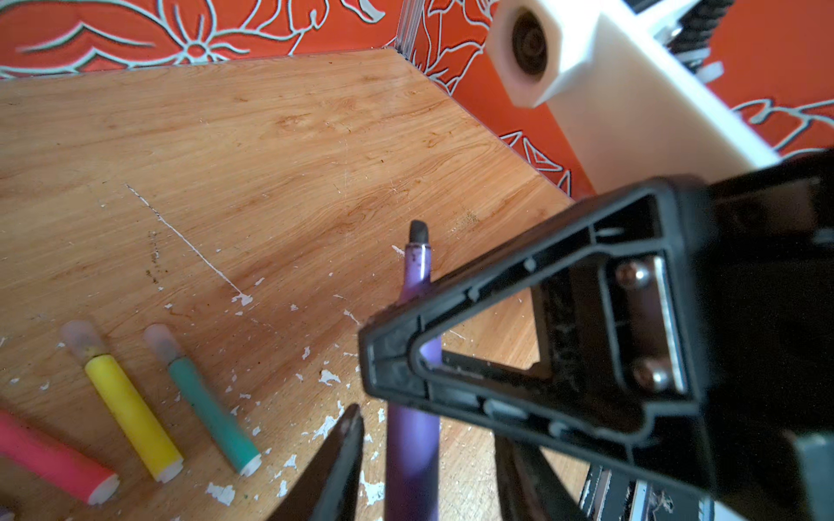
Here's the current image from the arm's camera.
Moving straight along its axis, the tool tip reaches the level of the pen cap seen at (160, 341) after 4.6 in.
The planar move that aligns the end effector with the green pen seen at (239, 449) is 5.2 in to the left and 5.0 in down.
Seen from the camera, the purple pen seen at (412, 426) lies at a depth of 3.2 in.
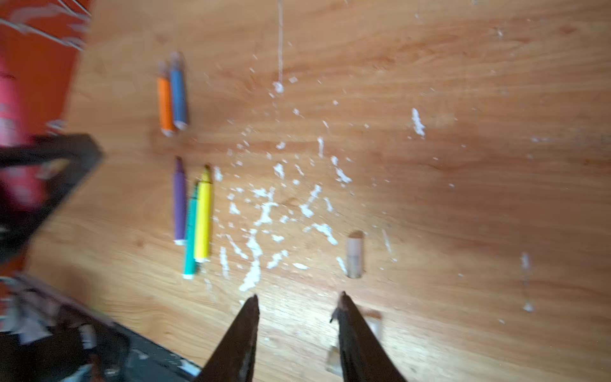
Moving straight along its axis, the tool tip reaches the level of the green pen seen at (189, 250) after 6.2 in.
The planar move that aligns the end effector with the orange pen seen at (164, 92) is 8.7 in to the left and 2.2 in up.
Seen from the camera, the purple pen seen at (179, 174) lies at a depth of 12.5 in.
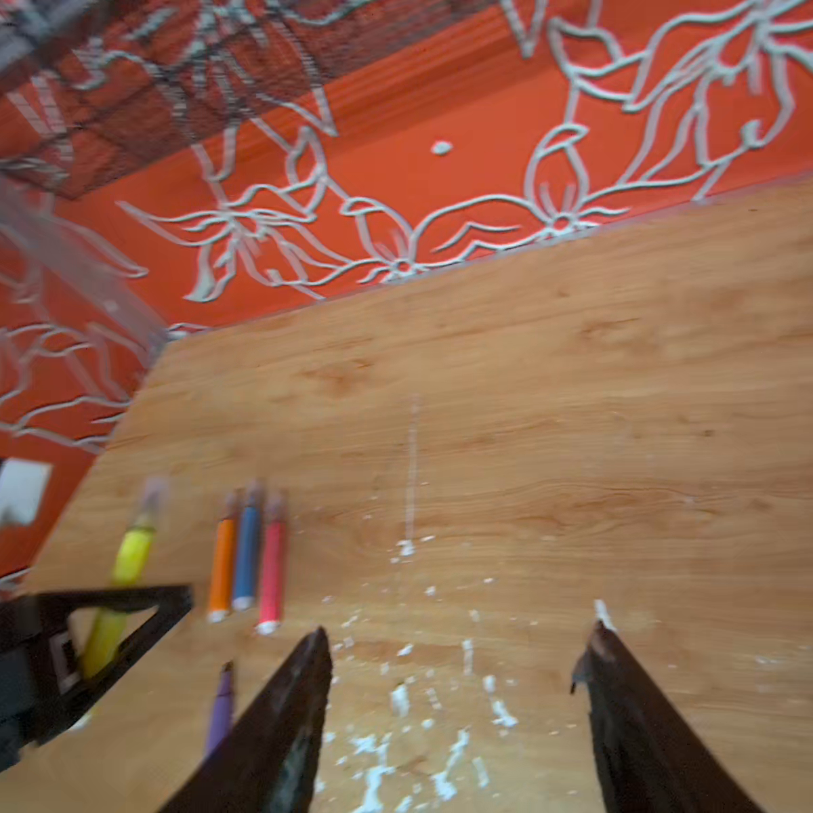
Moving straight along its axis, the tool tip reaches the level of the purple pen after 6.6 in.
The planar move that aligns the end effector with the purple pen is 7.4 in to the left and 11.7 in down.
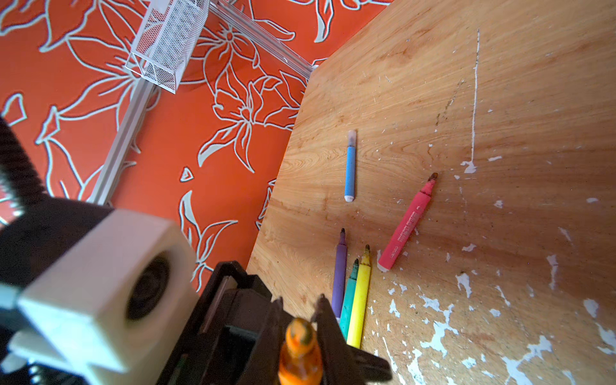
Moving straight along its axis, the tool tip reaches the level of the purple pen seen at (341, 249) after 7.6 in.
